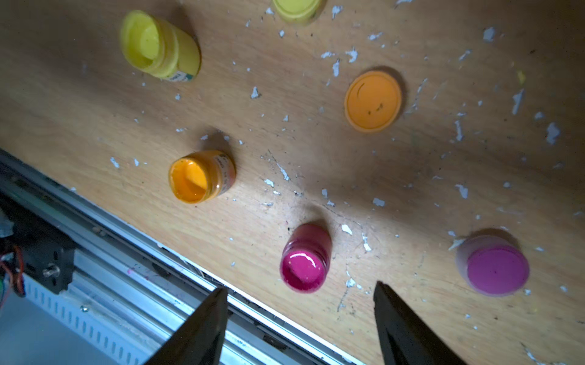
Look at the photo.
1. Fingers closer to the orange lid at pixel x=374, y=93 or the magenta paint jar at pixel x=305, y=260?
the magenta paint jar
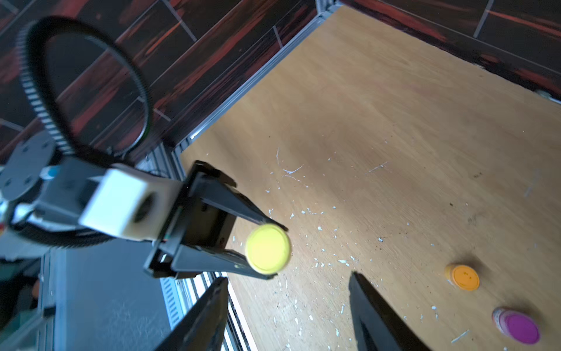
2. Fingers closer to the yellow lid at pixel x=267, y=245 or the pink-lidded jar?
the yellow lid
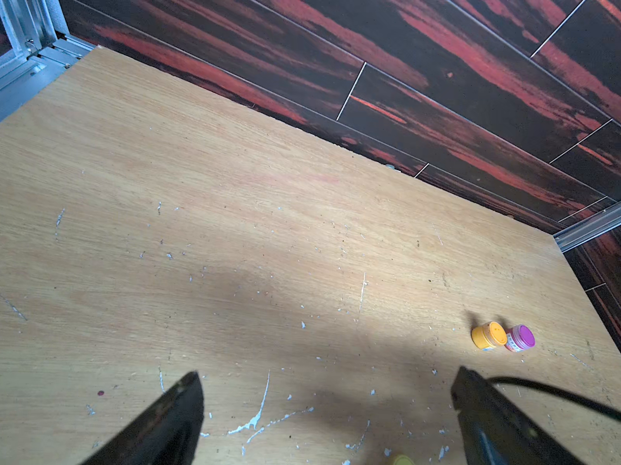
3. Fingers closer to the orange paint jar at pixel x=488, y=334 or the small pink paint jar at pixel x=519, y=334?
the orange paint jar
